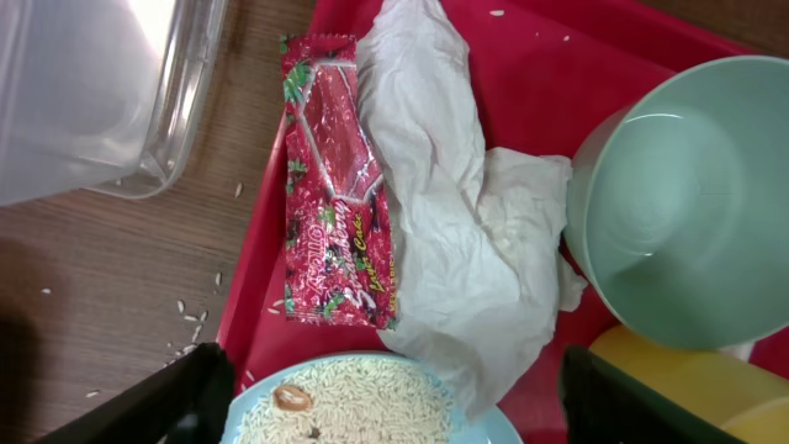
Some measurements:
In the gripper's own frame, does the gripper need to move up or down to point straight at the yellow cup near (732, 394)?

Down

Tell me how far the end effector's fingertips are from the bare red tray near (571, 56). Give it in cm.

17.3cm

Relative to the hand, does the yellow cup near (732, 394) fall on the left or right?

Right

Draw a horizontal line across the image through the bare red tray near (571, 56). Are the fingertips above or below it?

Below

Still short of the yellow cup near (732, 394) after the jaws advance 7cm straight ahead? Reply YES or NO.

NO

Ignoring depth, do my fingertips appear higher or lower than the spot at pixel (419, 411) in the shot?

Higher

